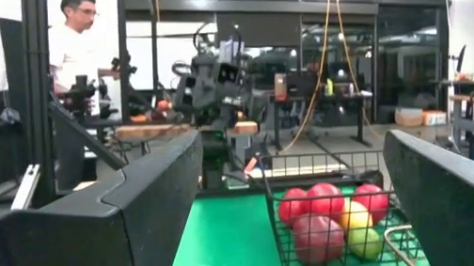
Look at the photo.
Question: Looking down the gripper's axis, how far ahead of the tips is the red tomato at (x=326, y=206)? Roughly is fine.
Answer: 30 centimetres

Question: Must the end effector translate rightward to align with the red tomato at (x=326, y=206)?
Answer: yep

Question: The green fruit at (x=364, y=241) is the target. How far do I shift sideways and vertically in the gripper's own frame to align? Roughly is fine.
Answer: right: 13 centimetres; down: 32 centimetres

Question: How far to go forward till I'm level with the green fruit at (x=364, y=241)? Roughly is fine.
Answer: 26 centimetres

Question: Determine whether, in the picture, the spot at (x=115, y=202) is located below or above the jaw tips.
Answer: below

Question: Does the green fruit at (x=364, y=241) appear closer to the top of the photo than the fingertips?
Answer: nope

